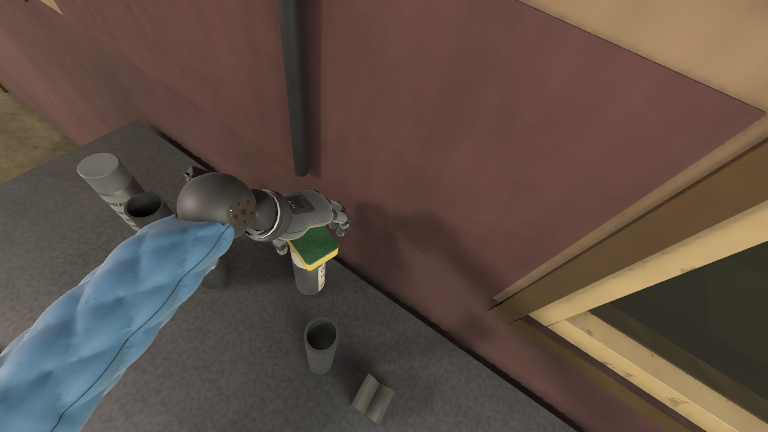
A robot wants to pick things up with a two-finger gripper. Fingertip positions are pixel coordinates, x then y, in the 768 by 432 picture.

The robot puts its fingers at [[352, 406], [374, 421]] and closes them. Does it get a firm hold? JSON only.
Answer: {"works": false, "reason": "too_narrow"}

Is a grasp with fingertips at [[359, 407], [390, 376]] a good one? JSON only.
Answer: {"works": false, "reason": "finger_hits_object"}

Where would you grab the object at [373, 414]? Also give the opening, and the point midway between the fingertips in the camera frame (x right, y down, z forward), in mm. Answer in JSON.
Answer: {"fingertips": [[354, 386], [388, 411]], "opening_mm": 81, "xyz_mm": [-25, 360, 585]}

